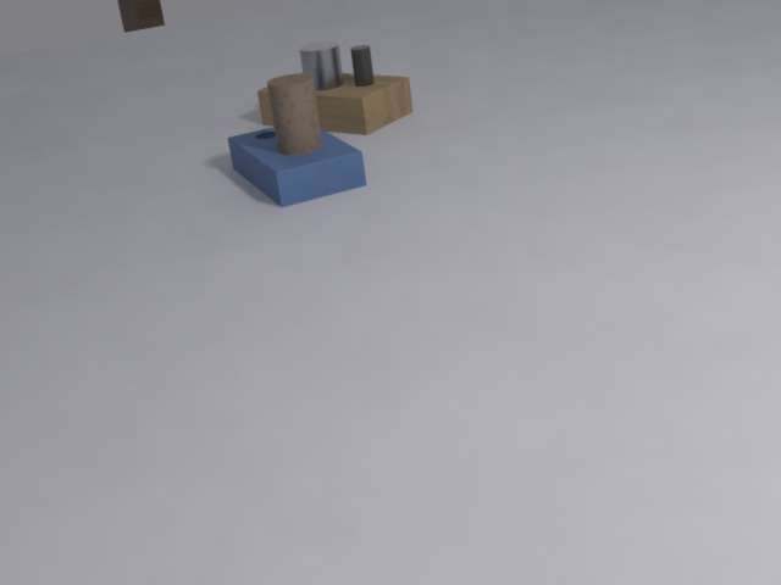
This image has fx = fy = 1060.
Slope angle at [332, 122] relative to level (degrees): 90
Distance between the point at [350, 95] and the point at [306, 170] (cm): 11.7
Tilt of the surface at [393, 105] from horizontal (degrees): 90
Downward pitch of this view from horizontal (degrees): 25
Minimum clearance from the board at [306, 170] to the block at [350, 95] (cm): 3.4
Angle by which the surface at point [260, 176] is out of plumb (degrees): 0
